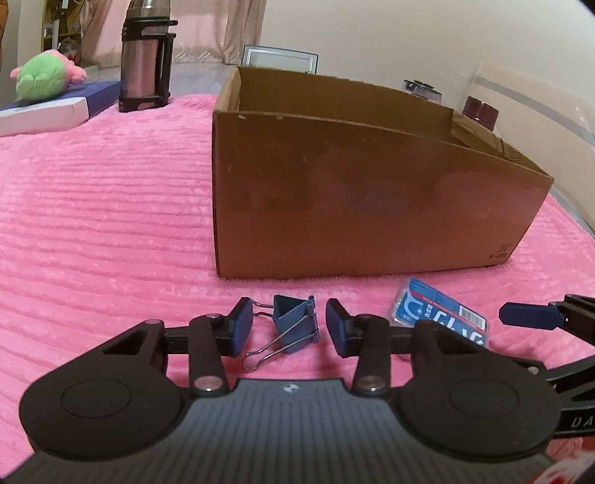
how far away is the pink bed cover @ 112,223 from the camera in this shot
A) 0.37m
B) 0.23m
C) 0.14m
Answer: B)
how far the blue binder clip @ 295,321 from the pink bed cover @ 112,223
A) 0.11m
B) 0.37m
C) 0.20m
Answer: C)
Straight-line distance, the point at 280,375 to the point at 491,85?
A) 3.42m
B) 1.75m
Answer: B)
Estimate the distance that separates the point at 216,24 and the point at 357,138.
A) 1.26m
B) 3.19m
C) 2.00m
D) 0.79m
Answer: C)
